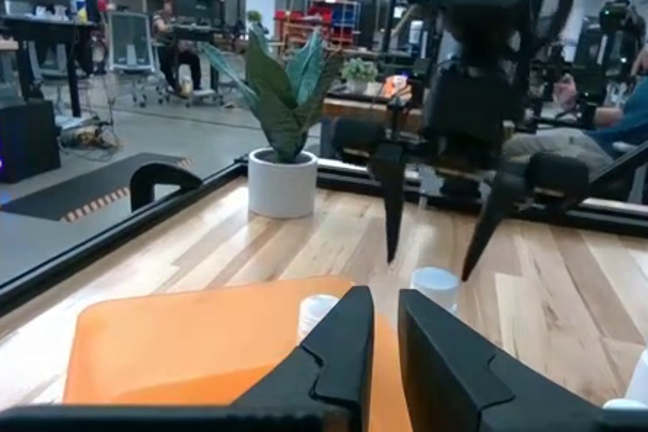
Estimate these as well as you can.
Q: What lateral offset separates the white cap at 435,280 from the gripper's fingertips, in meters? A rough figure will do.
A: Right by 0.05 meters.
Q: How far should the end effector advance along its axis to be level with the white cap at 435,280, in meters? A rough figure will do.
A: Roughly 0.21 meters.
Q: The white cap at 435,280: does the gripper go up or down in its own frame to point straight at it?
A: Down.
